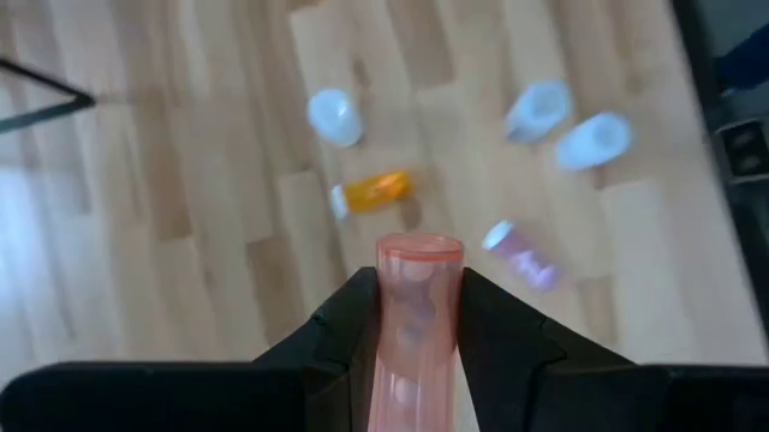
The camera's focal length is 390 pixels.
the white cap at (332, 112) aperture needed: 3.4 centimeters
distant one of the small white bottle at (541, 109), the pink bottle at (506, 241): The pink bottle
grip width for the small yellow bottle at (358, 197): 2.7 centimeters
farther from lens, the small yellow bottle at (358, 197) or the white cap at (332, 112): The small yellow bottle
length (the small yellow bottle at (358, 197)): 7.4 centimeters
